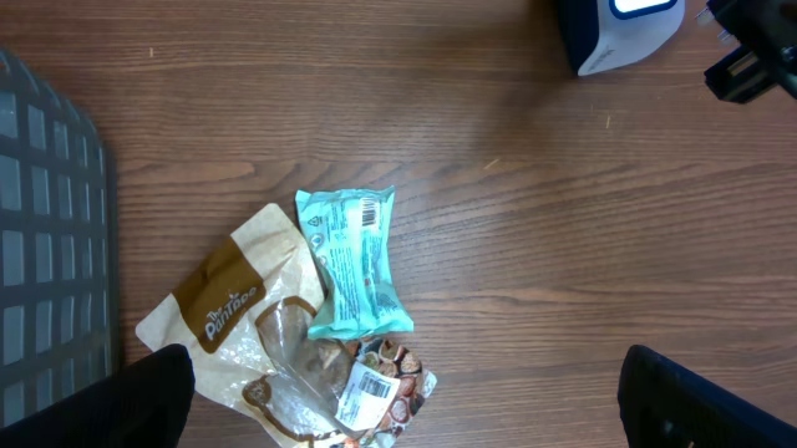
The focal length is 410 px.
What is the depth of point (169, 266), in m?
0.334
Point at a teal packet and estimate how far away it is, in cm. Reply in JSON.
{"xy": [344, 217], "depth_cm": 33.5}
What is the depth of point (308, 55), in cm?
36.6
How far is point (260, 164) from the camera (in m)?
0.352
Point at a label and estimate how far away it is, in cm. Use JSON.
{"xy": [369, 393], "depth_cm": 30.6}
